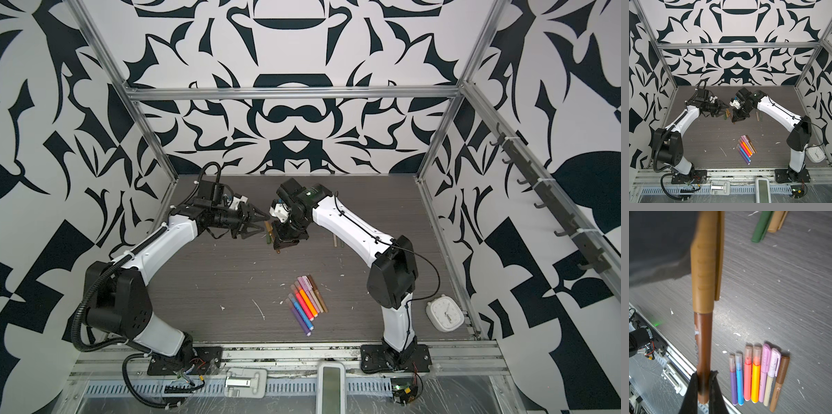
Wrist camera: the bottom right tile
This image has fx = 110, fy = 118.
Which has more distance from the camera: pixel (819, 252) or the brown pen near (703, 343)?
pixel (819, 252)
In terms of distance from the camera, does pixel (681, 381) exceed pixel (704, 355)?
Yep
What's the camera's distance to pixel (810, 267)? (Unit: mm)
206
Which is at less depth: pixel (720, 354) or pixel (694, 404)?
pixel (694, 404)
